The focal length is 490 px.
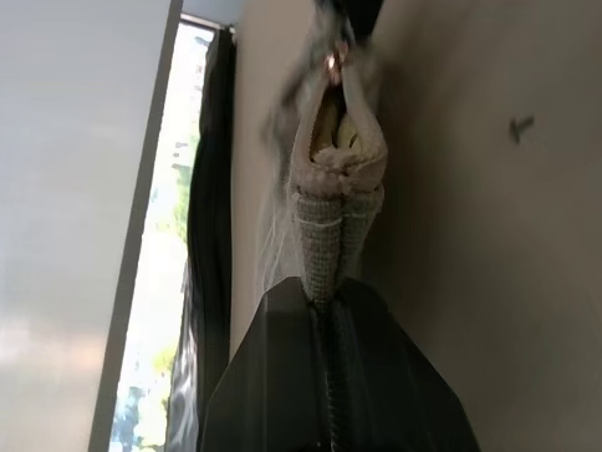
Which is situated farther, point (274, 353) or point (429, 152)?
point (429, 152)

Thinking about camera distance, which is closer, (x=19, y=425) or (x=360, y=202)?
(x=360, y=202)

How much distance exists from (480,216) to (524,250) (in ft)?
0.064

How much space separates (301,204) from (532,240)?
6.3 cm

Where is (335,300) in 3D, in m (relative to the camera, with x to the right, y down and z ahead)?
(0.006, 0.012, 0.080)

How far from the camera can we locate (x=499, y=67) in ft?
0.445

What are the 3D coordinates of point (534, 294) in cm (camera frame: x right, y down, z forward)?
(5.0, 1.5, 10.8)

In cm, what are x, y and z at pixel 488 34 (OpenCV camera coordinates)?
(5.2, -5.4, 14.4)

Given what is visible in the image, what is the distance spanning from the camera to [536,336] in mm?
105

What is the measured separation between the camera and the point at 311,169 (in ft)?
0.248

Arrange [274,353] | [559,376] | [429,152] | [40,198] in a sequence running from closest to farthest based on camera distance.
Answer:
[274,353] < [559,376] < [429,152] < [40,198]

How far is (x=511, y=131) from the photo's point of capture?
4.98 inches

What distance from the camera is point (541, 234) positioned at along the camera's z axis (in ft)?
0.361

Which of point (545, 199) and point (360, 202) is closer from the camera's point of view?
point (360, 202)

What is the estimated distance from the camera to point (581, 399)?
93mm

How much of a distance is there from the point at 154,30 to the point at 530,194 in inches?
36.81

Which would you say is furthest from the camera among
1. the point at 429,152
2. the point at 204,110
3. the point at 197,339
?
the point at 204,110

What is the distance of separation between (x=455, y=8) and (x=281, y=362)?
140mm

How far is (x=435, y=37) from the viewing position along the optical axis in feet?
0.562

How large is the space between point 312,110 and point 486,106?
71mm

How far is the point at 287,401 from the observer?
6.2 centimetres

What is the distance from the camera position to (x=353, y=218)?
0.078 metres

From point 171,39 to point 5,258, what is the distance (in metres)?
0.498
